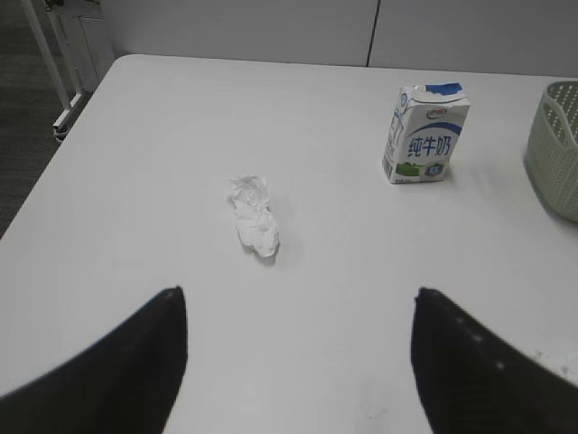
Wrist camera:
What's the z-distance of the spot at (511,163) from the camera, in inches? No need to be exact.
Roughly 22 in from the viewpoint.
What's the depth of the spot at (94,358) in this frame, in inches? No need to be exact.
3 in from the camera.
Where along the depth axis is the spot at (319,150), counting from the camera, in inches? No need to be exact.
Close to 22 in.
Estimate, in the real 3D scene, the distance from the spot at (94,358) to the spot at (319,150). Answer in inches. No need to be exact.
Approximately 19 in.
